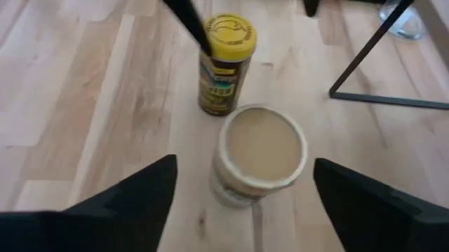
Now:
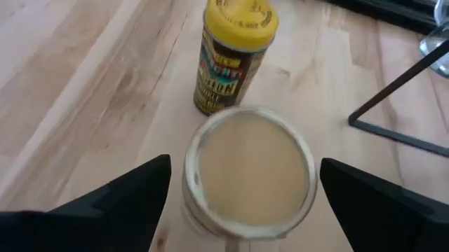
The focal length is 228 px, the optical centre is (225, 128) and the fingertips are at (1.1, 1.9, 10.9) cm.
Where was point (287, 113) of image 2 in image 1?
[278, 98]
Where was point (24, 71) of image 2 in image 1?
[56, 114]
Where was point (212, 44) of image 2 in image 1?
[212, 62]
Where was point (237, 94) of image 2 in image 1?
[235, 92]
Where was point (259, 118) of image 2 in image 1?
[260, 110]
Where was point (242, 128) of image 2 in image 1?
[251, 120]
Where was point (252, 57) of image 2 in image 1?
[243, 63]
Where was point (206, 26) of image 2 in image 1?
[204, 49]
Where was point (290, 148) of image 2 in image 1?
[286, 127]
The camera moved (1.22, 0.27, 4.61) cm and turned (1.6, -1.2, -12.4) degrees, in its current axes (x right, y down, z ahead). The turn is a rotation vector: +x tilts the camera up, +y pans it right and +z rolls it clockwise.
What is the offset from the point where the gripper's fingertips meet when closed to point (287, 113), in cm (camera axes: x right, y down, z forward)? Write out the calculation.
Match in image 1: (278, 98)
Lens distortion: small
Without the rotation = (278, 98) rotated by (-1.6, 1.2, 12.4) degrees = (287, 117)
Disparity in y = 117 - 113 = 4 px, too small to triangulate
Depth by eye: about 25.2 cm
Right of the camera = (x - centre x) * depth / focal length = (287 - 225) * 25.2 / 228 = 6.9 cm
Down from the camera = (y - centre y) * depth / focal length = (113 - 128) * 25.2 / 228 = -1.7 cm
Offset = (right, down, depth) - fingertips = (6.9, -1.7, 25.2) - (1.1, 1.9, 10.9) = (5.8, -3.6, 14.3) cm
Between the fingers? no
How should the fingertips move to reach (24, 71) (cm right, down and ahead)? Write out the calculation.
Match in image 1: (56, 114)
Lens distortion: small
Without the rotation = (56, 114) rotated by (-1.6, 1.2, 12.4) degrees = (70, 86)
Disparity in x = 70 - 24 = 46 px
Pixels from centre = 70 - 225 = -155 px
Depth = (focal length * move right - pixels from centre * move ahead) / disparity = (228 * 1.22 - (-155) * 4.61) / 46 = (278.16 - (-714.55)) / 46 = 992.71 / 46 = 21.6 cm
Right of the camera: about -19.3 cm
Down from the camera: about -5.4 cm
Offset = (right, down, depth) - fingertips = (-19.3, -5.4, 21.6) - (1.1, 1.9, 10.9) = (-20.4, -7.3, 10.7) cm
Between the fingers? no
